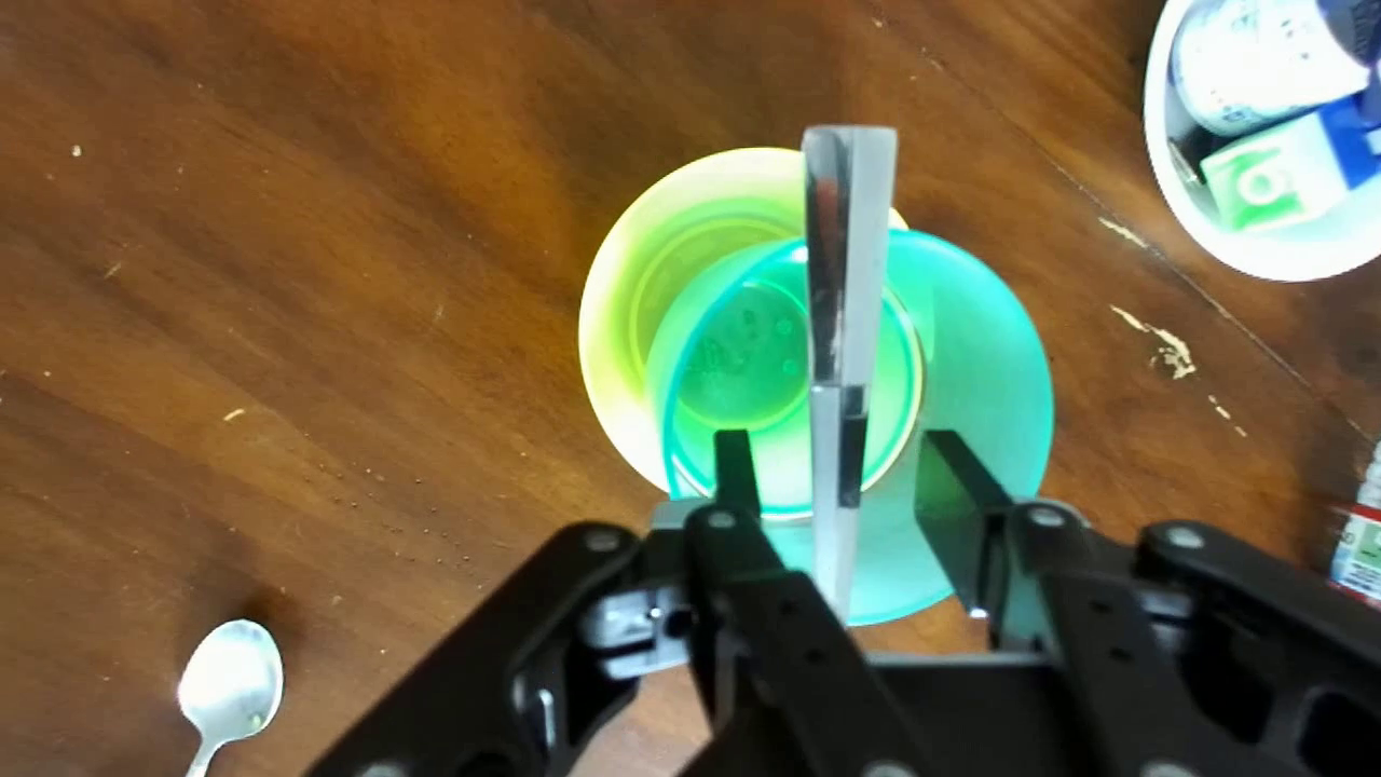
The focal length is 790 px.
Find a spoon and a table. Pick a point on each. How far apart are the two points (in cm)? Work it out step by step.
Spoon: at (229, 683), depth ≈ 29.2 cm
Table: at (377, 325), depth ≈ 28.7 cm
Gap in the image plane ≈ 14.3 cm
Depth gap = 29.2 − 28.7 = 0.5 cm
Total distance = √(gap in the image plane² + depth gap²) = √(14.3² + 0.5²) = 14.3 cm
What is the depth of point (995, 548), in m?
0.133
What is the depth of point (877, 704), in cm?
7.7
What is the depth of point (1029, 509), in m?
0.130
